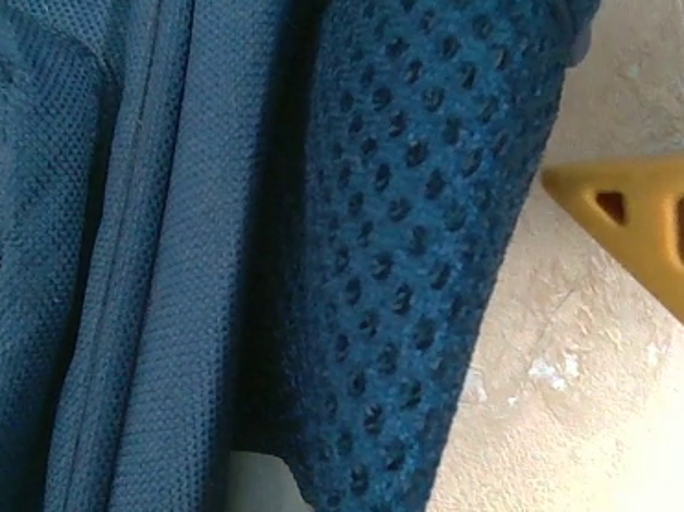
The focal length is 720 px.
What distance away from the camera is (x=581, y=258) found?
0.160 metres

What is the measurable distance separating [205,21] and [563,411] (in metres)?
0.114

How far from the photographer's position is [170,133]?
0.089 meters

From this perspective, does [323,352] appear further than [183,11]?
No

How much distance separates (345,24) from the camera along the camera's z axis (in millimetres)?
77

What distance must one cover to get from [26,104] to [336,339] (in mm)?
52

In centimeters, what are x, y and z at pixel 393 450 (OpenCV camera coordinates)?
(0.5, 1.7, 6.3)

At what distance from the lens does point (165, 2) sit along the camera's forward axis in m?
0.091

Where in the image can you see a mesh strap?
(432, 229)

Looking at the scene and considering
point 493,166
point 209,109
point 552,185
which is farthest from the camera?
point 552,185

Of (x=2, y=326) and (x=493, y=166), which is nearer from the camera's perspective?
(x=493, y=166)

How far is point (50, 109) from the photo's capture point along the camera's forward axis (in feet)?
0.295

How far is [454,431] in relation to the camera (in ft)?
0.519

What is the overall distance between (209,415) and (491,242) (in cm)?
3.9

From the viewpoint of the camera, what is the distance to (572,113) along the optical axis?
0.540 ft

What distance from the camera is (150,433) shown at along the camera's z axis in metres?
0.084

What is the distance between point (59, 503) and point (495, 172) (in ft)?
0.217

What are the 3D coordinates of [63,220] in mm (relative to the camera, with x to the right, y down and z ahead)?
(-35, -4, 90)
